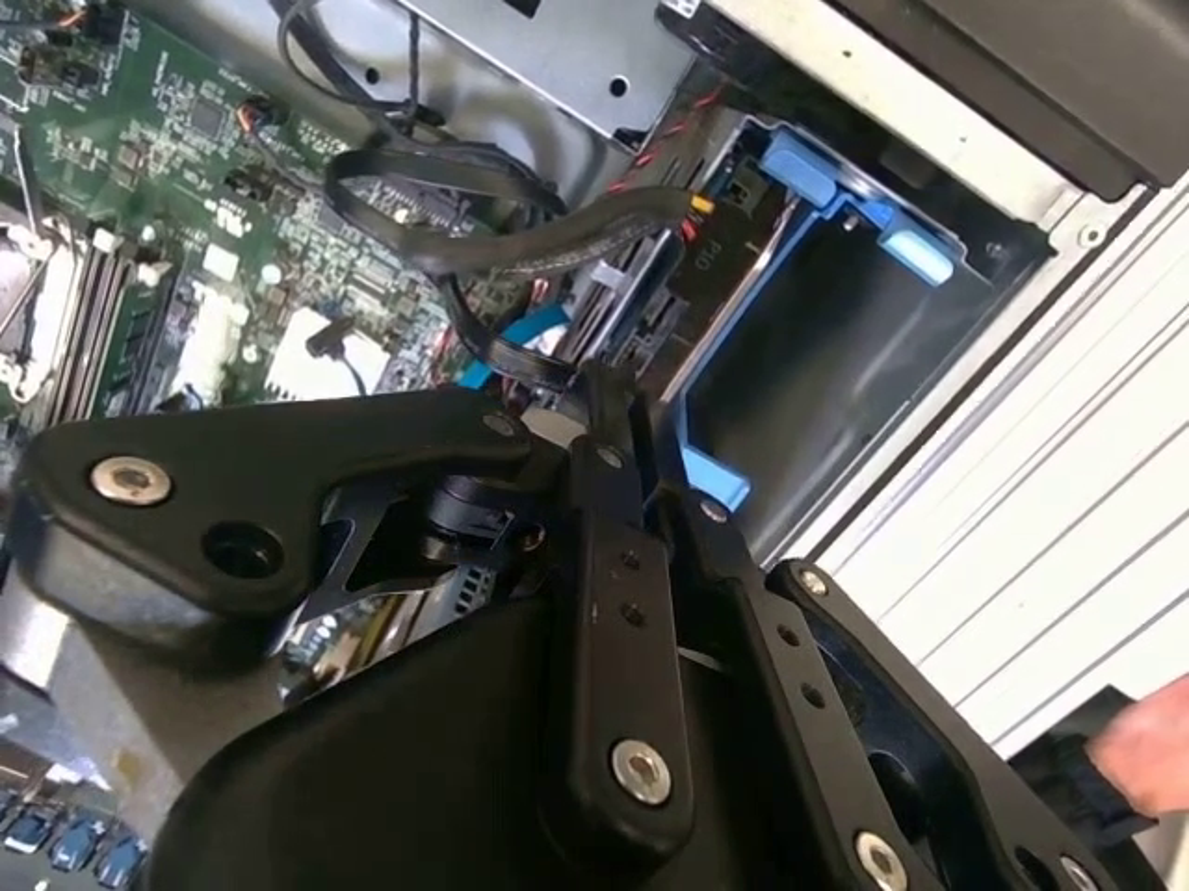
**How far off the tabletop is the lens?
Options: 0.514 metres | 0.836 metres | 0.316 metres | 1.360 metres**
0.316 metres

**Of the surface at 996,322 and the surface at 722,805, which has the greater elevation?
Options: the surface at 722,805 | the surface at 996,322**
the surface at 722,805

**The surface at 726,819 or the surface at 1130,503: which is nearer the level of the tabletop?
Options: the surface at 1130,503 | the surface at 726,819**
the surface at 1130,503

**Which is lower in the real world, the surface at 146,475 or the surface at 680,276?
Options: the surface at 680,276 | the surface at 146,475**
the surface at 680,276

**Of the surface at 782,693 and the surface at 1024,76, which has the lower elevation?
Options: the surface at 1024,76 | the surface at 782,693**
the surface at 1024,76

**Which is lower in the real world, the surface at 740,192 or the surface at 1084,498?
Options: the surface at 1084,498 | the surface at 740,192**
the surface at 1084,498

